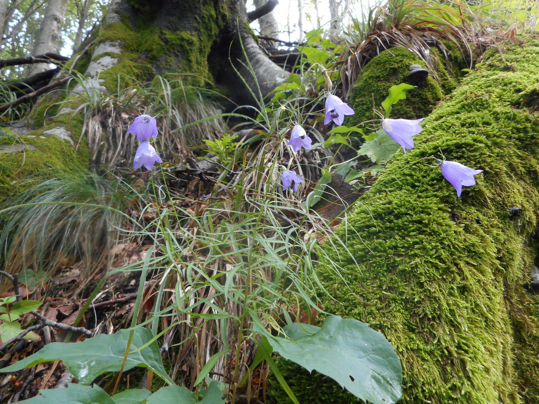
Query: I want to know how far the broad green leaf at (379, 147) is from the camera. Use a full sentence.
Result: The broad green leaf at (379, 147) lies at roughly 9.9 inches from the camera.
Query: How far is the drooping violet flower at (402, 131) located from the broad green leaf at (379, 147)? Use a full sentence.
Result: Measured in 3D, the distance from the drooping violet flower at (402, 131) to the broad green leaf at (379, 147) is 2.0 inches.
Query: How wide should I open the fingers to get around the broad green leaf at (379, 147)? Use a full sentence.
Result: The broad green leaf at (379, 147) is approximately 1.1 inches in width.
